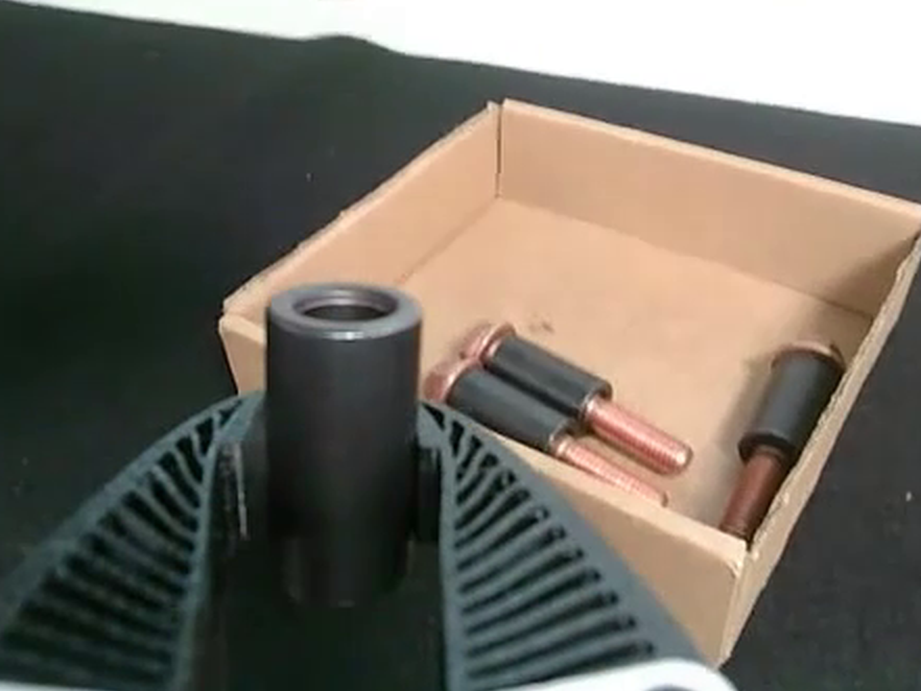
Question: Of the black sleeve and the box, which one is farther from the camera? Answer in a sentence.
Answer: From the camera's viewpoint, the farther of the box and the black sleeve is the box.

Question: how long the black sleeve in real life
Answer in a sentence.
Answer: Measured along its longest side, the black sleeve is about 1.7 inches.

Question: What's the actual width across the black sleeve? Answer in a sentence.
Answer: The black sleeve measures 0.7 inches across.

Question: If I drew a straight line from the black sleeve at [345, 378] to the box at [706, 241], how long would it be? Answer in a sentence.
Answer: The actual distance between the black sleeve and the box is close to 9.8 inches.

